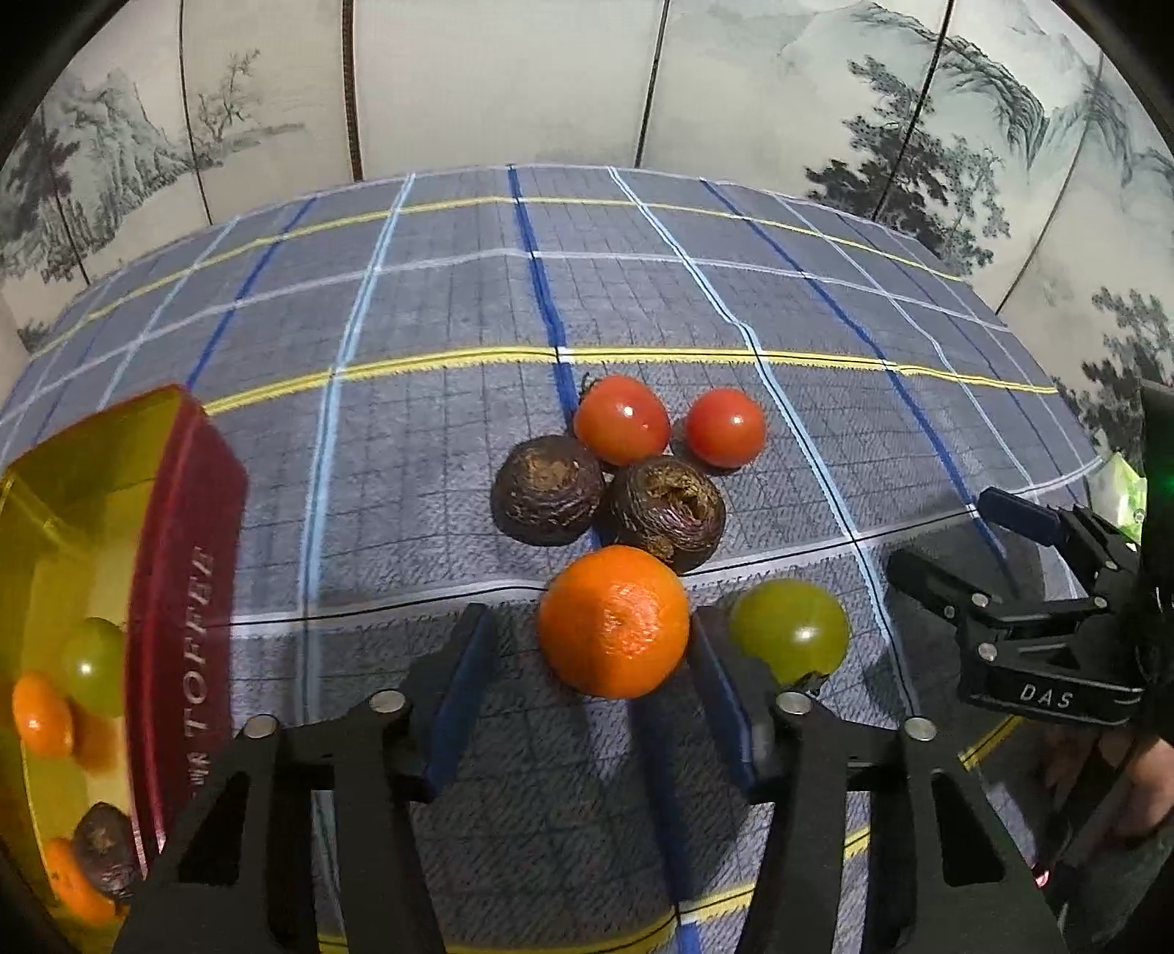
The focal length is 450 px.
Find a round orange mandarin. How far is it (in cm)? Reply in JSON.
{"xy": [614, 622], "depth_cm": 10.1}
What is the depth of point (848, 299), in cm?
28.2
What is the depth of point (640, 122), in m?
0.57
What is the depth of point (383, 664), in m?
0.12
